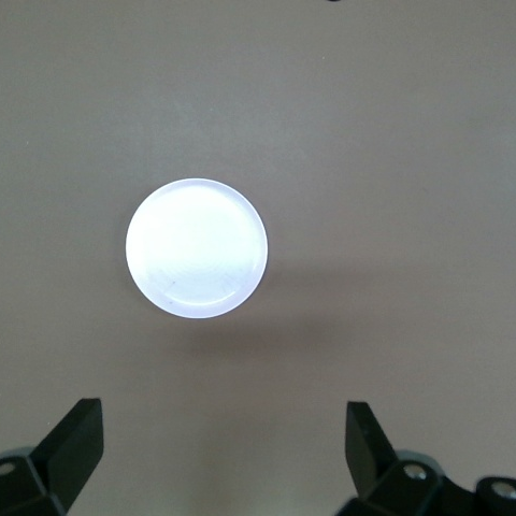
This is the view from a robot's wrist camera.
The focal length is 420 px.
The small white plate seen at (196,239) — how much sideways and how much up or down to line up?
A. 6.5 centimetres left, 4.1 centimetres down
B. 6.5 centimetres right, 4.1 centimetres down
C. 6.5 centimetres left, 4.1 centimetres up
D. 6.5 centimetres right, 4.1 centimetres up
C.
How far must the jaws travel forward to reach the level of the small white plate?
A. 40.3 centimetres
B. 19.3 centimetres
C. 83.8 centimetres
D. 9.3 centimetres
A.
